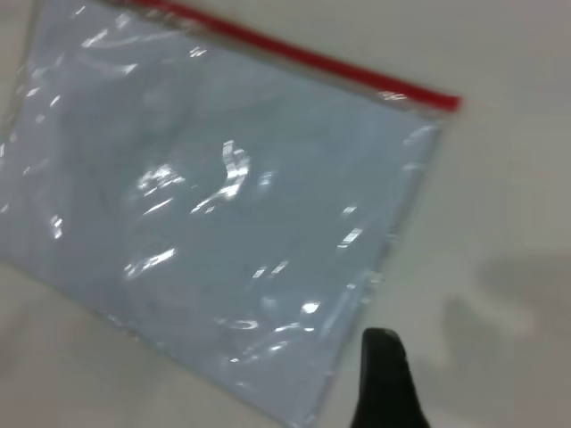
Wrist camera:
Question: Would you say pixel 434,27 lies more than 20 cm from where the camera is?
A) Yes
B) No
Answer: A) Yes

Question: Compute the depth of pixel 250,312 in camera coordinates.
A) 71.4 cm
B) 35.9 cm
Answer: B) 35.9 cm

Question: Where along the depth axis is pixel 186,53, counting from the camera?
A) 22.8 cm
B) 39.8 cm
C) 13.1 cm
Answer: B) 39.8 cm

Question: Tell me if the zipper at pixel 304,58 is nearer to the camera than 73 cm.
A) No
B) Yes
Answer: B) Yes

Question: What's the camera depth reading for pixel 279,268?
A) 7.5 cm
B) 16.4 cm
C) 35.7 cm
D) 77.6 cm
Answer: C) 35.7 cm

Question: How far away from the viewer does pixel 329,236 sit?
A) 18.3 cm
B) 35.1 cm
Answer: B) 35.1 cm

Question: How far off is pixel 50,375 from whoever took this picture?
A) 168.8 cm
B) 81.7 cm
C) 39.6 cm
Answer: C) 39.6 cm

